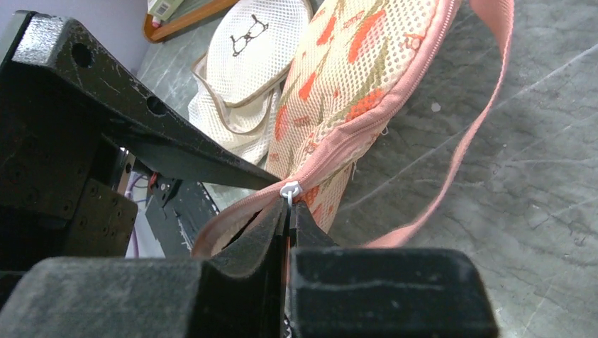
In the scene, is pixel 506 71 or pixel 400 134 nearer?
pixel 506 71

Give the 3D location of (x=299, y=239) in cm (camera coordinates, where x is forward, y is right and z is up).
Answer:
(9.0, 0.0, -2.1)

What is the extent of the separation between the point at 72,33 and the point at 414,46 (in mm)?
137

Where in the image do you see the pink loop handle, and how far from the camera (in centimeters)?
(469,133), 20.8 centimeters

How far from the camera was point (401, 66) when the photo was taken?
0.475 feet

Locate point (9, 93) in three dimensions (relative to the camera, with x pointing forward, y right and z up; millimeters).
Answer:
(95, -89, 23)

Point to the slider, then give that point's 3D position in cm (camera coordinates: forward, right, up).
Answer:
[290, 189], at (14.2, -0.4, -0.9)

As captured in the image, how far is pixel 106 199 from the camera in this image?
0.147m

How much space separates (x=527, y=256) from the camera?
0.179 m

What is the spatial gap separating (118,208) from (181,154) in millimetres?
48

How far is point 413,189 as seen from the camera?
231 mm

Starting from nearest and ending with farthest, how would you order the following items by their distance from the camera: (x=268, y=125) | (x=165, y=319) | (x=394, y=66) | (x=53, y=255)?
1. (x=165, y=319)
2. (x=53, y=255)
3. (x=394, y=66)
4. (x=268, y=125)

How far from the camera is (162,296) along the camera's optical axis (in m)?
0.031

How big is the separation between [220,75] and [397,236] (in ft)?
0.935

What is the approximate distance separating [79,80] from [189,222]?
1.115ft

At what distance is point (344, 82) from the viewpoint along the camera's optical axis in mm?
173

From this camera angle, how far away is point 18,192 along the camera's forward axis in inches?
3.98

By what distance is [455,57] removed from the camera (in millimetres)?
229

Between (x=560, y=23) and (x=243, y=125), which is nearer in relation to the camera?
(x=560, y=23)
